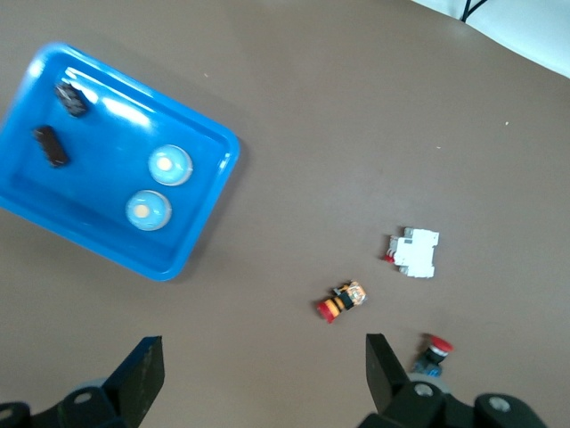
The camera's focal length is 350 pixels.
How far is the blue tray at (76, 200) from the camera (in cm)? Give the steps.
Real size ≈ 26.2 cm
Opposite edges: (69, 239), (146, 86)
Size in pixels = √((146 − 69)² + (239 − 86)²) = 171 px
Distance = focal length × real size ÷ size in pixels = 350 × 26.2 ÷ 171 = 53.6 cm
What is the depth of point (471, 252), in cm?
59.6
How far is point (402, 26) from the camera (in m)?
0.570
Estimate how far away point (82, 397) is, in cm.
10.2
